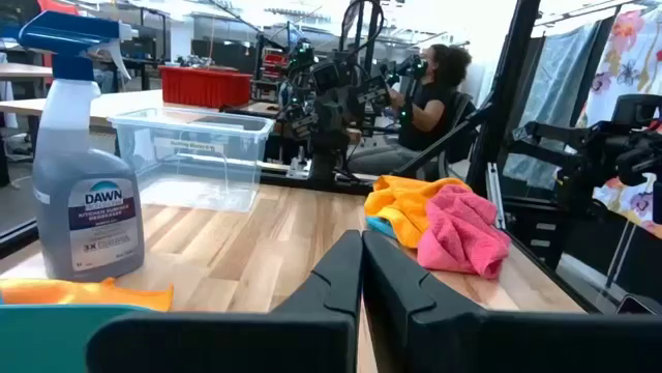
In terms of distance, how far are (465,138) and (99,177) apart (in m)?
0.777

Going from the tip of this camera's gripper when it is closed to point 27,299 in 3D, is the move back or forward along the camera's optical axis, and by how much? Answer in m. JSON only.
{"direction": "forward", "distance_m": 0.188}

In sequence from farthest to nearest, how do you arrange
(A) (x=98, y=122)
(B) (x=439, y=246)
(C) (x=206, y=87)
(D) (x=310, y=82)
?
(C) (x=206, y=87) → (A) (x=98, y=122) → (D) (x=310, y=82) → (B) (x=439, y=246)

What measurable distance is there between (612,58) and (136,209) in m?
3.235

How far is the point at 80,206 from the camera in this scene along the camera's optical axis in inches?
13.37

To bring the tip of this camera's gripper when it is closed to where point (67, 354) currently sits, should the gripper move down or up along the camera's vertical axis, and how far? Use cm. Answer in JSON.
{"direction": "down", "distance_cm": 6.6}

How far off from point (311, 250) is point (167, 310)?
22.4 centimetres

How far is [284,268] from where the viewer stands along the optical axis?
1.484 ft

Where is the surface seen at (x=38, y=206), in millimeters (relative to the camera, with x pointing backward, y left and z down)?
(-338, 301, 18)

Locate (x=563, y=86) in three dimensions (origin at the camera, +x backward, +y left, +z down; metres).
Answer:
(-2.953, -2.049, -0.915)

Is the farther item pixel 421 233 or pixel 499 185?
pixel 499 185

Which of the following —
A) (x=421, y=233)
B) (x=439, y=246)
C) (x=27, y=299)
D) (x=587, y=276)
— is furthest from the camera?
(x=587, y=276)

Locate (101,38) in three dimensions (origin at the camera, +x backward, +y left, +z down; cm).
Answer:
(-33.1, 23.1, -15.0)

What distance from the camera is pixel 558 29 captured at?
10.449 ft

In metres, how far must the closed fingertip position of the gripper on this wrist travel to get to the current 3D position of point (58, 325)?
0.170

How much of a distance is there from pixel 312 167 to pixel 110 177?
47.0 cm

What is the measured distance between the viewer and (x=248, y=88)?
2475 mm

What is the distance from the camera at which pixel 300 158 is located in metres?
0.914

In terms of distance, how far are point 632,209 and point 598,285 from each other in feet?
2.224

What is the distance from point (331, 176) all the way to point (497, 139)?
0.386 metres

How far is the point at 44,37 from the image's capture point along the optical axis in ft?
1.016

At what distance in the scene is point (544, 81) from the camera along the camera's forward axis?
3255mm

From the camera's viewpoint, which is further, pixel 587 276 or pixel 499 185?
pixel 587 276

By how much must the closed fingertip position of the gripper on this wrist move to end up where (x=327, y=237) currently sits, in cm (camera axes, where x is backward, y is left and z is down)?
(-44.4, 2.0, 6.0)

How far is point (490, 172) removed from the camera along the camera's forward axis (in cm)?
76.3

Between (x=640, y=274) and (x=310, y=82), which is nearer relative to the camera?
(x=310, y=82)

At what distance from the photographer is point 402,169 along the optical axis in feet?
2.577
